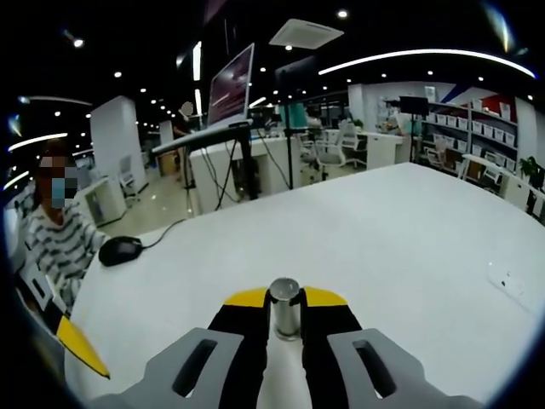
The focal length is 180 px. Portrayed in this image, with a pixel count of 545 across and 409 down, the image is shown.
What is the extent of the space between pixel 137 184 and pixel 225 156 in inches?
121.46

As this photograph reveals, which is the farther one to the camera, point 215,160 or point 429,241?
point 215,160

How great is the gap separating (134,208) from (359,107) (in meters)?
6.735

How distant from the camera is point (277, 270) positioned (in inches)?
8.21

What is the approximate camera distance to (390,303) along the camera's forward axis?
0.141 meters

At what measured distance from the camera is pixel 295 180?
2.231 m

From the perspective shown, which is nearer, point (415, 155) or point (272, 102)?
point (415, 155)

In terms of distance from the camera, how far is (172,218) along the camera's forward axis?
2039 millimetres

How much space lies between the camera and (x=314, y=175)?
255.5 centimetres

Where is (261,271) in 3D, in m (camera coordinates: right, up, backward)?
(-0.024, -0.077, -0.210)

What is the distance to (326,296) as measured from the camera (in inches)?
3.61

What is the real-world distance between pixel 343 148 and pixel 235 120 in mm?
3469

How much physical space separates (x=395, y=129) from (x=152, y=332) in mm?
4688

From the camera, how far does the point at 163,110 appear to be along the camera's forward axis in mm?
3953

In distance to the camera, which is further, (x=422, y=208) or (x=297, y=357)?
(x=422, y=208)

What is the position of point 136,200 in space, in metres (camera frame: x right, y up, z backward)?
(-3.063, 0.164, -2.919)

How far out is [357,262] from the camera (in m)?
0.204

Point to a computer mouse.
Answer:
(119, 250)
